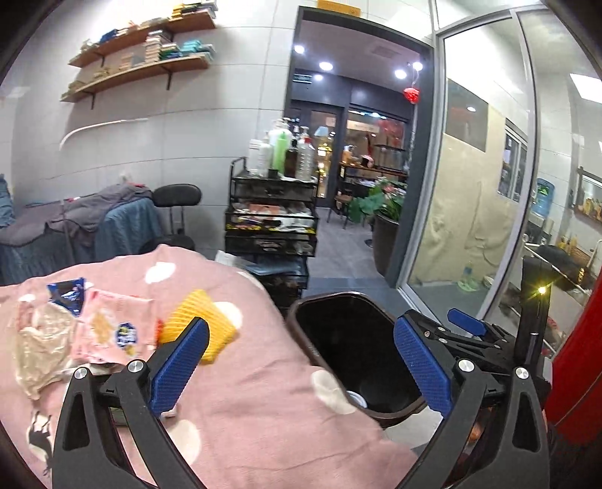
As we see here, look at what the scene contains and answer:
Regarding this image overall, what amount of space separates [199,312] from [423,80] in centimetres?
191.3

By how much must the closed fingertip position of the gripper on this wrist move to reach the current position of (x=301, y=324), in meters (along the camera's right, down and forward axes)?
(0.000, 0.114, 0.332)

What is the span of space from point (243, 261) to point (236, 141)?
0.752 m

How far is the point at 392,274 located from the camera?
177.8cm

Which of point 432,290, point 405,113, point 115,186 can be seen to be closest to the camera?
point 115,186

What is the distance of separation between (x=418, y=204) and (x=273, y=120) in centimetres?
111.5

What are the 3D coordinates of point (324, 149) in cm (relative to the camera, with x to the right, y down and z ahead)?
(43.7, -200.4, 416.9)

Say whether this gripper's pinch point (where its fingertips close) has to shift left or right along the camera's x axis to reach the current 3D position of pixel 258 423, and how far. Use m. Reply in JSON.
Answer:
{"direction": "left", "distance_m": 0.041}

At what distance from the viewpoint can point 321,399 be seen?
0.690 feet

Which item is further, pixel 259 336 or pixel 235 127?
pixel 235 127

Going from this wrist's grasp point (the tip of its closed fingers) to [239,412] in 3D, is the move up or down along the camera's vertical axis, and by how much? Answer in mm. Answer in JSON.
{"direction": "down", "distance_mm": 121}

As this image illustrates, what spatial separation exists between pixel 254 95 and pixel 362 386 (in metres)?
1.429

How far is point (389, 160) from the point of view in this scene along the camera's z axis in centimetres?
418.1

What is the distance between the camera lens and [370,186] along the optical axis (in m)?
3.536

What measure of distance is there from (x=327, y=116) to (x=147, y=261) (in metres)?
4.466

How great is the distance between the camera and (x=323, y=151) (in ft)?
13.710

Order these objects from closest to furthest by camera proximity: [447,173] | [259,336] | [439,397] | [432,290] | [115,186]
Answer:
[439,397] → [259,336] → [115,186] → [447,173] → [432,290]

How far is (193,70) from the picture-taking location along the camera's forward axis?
93.7cm

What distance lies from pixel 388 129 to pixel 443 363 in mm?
5051

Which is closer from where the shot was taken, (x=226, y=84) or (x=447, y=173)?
(x=226, y=84)

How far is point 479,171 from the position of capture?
139.4cm

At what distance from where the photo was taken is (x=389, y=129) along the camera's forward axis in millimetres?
4051

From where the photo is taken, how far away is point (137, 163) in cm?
112.1

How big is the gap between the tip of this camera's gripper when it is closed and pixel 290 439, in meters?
0.137

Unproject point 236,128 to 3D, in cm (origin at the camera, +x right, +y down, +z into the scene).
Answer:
(-37.6, -71.5, 115.3)

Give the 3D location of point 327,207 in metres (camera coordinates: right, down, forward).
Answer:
(0.508, -0.897, 4.468)
